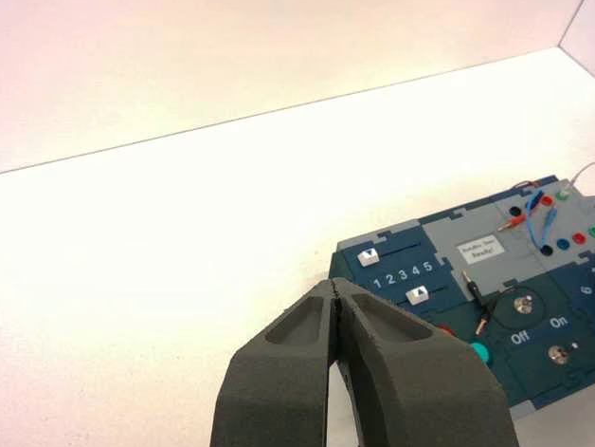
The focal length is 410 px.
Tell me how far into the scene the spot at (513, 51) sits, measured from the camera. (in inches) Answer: 30.4 inches
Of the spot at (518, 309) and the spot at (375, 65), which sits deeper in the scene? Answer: the spot at (375, 65)
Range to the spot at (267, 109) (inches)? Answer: 26.9 inches
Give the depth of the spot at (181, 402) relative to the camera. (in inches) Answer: 17.2 inches
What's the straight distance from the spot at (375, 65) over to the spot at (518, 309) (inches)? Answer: 18.0 inches
